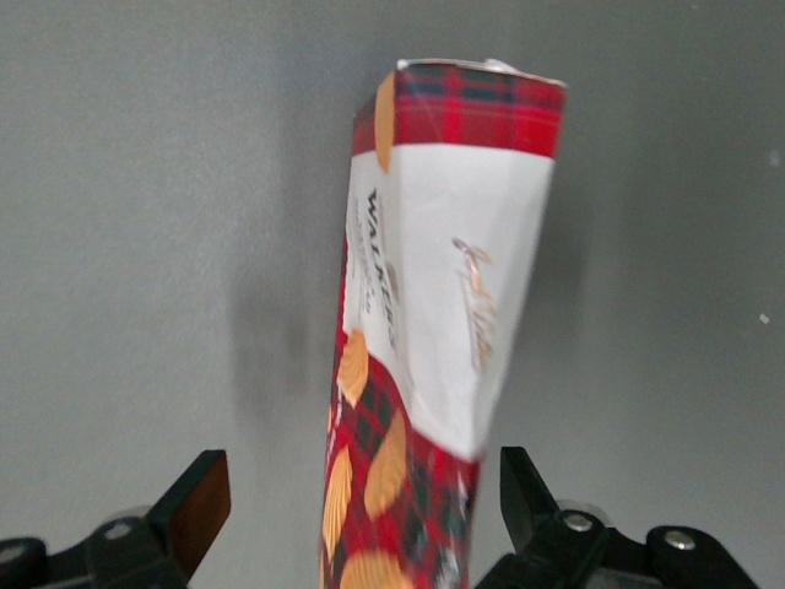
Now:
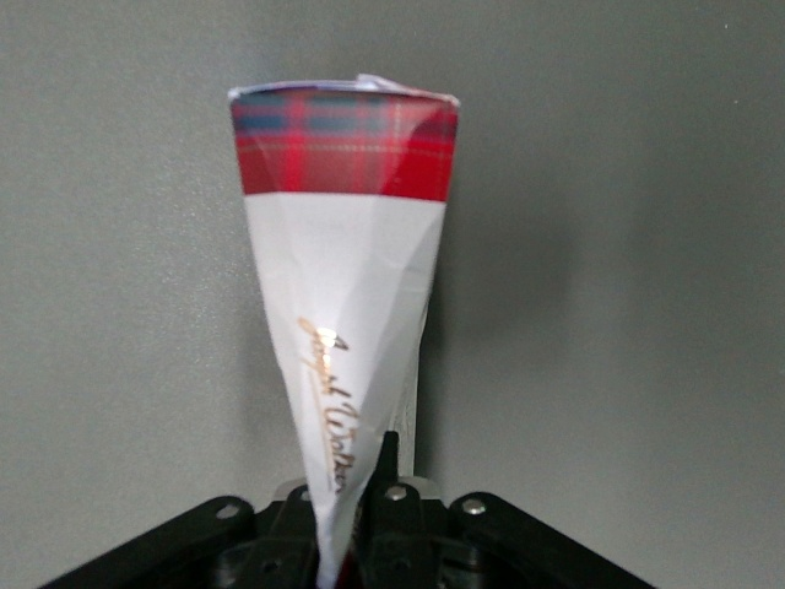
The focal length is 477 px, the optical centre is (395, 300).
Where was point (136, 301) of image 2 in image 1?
[146, 255]
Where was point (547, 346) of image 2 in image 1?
[525, 305]
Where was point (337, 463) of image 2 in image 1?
moved
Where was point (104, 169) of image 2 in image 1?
[117, 133]
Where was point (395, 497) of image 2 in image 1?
on the gripper
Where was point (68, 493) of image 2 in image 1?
[84, 432]
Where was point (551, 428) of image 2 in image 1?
[528, 383]
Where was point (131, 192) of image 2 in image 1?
[142, 154]
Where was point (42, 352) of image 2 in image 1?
[61, 301]
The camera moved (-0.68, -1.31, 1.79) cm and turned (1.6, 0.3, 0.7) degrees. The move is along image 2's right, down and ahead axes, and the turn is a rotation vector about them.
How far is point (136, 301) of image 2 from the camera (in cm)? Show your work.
Same point in image 1: (146, 255)
Lens distortion: small
Without the rotation = (146, 255) rotated by (-1.6, -0.3, -0.7) degrees = (143, 271)
Disparity in y = 271 − 301 = -30 px
Pixels from centre = 271 − 300 = -29 px
Depth = (focal length × move down − pixels from centre × move ahead) / disparity = (477 × (-1.31) − (-29) × 1.79) / (-30) = (-624.87 − (-51.91)) / (-30) = -572.96 / (-30) = 19.1 cm
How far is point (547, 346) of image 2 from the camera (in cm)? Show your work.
Same point in image 1: (525, 305)
Lens distortion: small
Without the rotation = (525, 305) rotated by (-1.6, -0.3, -0.7) degrees = (523, 317)
Disparity in y = 317 − 346 = -29 px
Pixels from centre = 317 − 300 = 17 px
Depth = (focal length × move down − pixels from centre × move ahead) / disparity = (477 × (-1.31) − 17 × 1.79) / (-29) = (-624.87 − 30.43) / (-29) = -655.3 / (-29) = 22.6 cm
